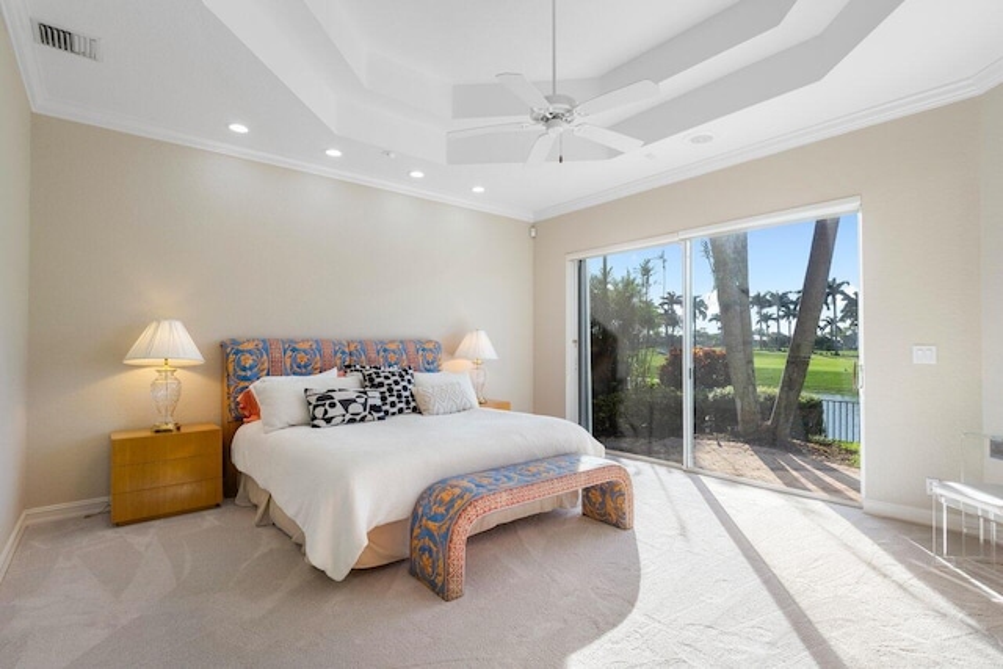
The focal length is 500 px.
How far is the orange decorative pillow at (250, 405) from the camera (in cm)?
370.5
